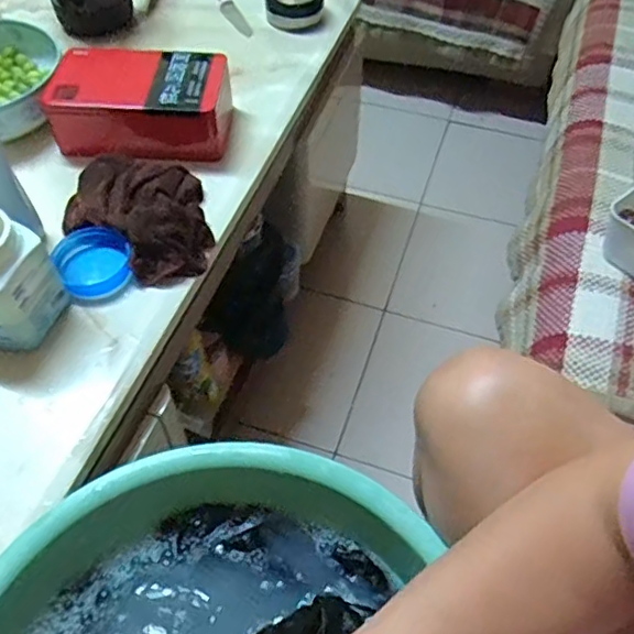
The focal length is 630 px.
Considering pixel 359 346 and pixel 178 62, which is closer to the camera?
pixel 178 62

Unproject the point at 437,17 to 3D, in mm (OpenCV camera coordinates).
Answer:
(264, -658, 1373)

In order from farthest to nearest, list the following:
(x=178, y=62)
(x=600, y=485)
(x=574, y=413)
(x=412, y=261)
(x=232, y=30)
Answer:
(x=412, y=261) > (x=232, y=30) > (x=178, y=62) > (x=574, y=413) > (x=600, y=485)

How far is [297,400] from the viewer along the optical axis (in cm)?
105.4

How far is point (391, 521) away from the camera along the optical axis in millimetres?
489

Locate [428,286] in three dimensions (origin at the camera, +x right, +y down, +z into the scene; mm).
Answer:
(218, -59, 1219)

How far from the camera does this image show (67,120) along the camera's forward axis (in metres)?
0.727

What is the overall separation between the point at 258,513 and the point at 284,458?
0.067 meters

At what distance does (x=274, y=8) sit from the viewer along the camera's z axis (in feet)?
3.066

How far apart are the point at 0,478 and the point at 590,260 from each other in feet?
2.194

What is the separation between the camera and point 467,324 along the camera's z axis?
116.9 cm

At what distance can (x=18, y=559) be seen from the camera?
0.473 m

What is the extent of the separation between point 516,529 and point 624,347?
0.387m

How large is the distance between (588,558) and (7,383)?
1.633 feet

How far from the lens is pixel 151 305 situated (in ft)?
2.086

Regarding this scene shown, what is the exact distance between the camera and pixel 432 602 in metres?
0.364

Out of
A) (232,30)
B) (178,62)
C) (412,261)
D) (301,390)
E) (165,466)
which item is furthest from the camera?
(412,261)

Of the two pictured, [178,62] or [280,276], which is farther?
[280,276]

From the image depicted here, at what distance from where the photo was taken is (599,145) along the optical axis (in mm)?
889

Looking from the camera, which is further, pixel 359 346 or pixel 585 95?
pixel 359 346

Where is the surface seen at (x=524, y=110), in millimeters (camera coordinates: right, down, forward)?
(511, -508, 1540)

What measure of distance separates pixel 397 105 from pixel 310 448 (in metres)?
0.909

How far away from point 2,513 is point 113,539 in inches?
3.59
